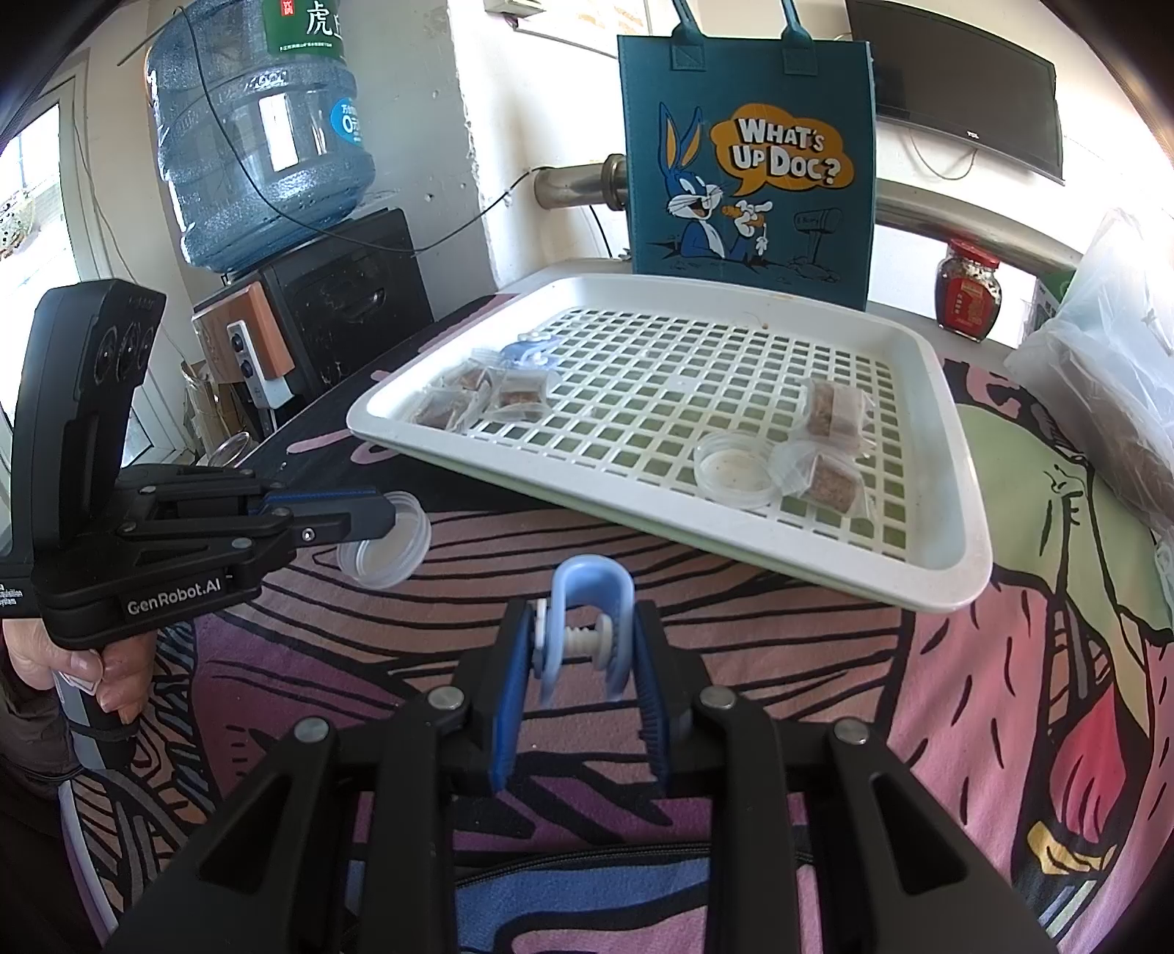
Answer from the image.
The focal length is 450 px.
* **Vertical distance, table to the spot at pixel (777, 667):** 0.0 in
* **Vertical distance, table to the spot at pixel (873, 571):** 1.4 in
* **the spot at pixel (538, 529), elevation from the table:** 0.0 in
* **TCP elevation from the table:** 1.1 in
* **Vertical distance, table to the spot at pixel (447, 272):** 0.9 in
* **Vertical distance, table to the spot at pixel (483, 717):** 2.6 in
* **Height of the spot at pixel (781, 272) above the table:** 1.1 in
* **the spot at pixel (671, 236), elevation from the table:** 2.1 in
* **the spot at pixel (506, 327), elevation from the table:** 0.9 in
